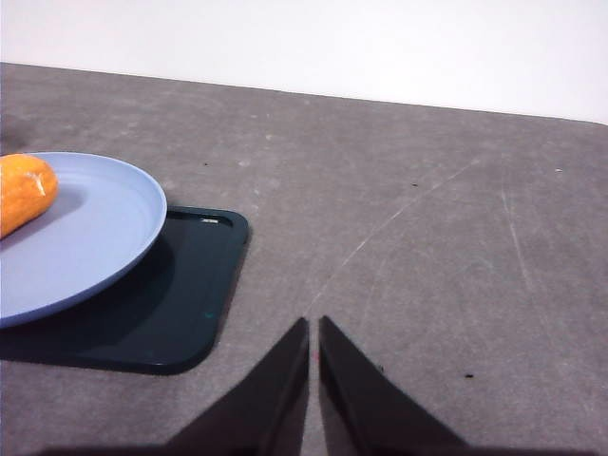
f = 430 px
Checking: how far is the point at (x=23, y=194) from my camera right now?
Answer: 305 millimetres.
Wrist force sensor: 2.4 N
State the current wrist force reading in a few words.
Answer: 2.4 N at the wrist
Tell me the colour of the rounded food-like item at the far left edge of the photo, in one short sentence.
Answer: The item is orange.
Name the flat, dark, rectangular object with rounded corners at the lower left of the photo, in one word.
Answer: Tray
Give me the depth of the surface at (x=251, y=424).
Answer: 70 millimetres.
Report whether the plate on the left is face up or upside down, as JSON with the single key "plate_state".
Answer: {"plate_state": "face up"}
whats closer to the camera the surface at (x=556, y=389) or the surface at (x=49, y=432)
Answer: The surface at (x=49, y=432).
What's the depth of the plate at (x=85, y=241) in this frame?
Answer: 318 millimetres.
